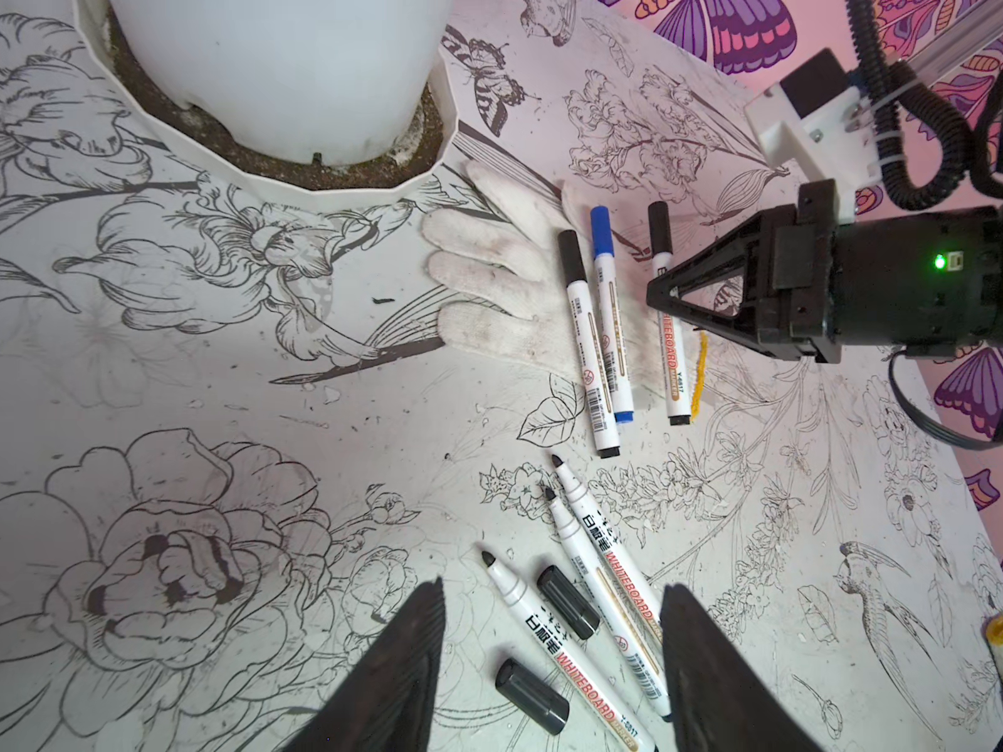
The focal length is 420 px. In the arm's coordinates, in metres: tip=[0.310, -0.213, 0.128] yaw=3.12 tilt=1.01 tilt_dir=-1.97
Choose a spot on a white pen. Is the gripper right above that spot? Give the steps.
White pen: pixel (523, 601)
Going straight down, the gripper lands at: (422, 592)
Offset right in the image ≈ 0.044 m
Offset up in the image ≈ -0.004 m
Image right, in the arm's axes = (cos(yaw), sin(yaw)) = (cos(3.12), sin(3.12)) = (-1.000, 0.022)
Image up, in the arm's axes = (-sin(yaw), cos(yaw)) = (-0.022, -1.000)
Move = offset right * image right + offset up * image up = 0.044 * (-1.000, 0.022) + (-0.004) * (-0.022, -1.000) = (-0.044, 0.005) m
Target = tip + move = (0.310, -0.213) + (-0.044, 0.005) = (0.266, -0.208) m
Length of the move = sqrt((-0.044)^2 + 0.005^2) = 0.044 m
Lined up (within 0.02 m)? 0.044 >= 0.02, so no
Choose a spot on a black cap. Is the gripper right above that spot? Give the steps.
Black cap: pixel (519, 685)
Going straight down, the gripper lands at: (422, 592)
Offset right in the image ≈ 0.044 m
Offset up in the image ≈ -0.034 m
Image right, in the arm's axes = (cos(yaw), sin(yaw)) = (cos(3.12), sin(3.12)) = (-1.000, 0.022)
Image up, in the arm's axes = (-sin(yaw), cos(yaw)) = (-0.022, -1.000)
Move = offset right * image right + offset up * image up = 0.044 * (-1.000, 0.022) + (-0.034) * (-0.022, -1.000) = (-0.043, 0.035) m
Target = tip + move = (0.310, -0.213) + (-0.043, 0.035) = (0.267, -0.178) m
Length of the move = sqrt((-0.043)^2 + 0.035^2) = 0.055 m
Lined up (within 0.02 m)? 0.055 >= 0.02, so no
